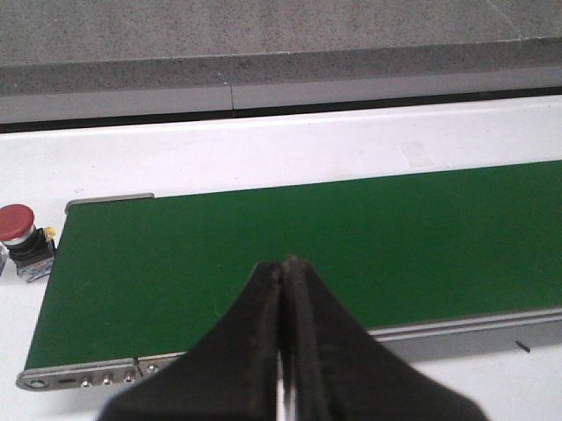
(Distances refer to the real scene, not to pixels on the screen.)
the spot at pixel (61, 277) to the spot at pixel (38, 296) straight line: 0.09 m
farther from camera (the spot at pixel (98, 30) vs the spot at pixel (38, 296)): the spot at pixel (98, 30)
the spot at pixel (169, 24)/the spot at pixel (61, 277) farther from lens: the spot at pixel (169, 24)
point-to-point distance the spot at pixel (98, 30)–the spot at pixel (263, 46): 0.22 m
the spot at pixel (445, 119) depth value: 0.59 m
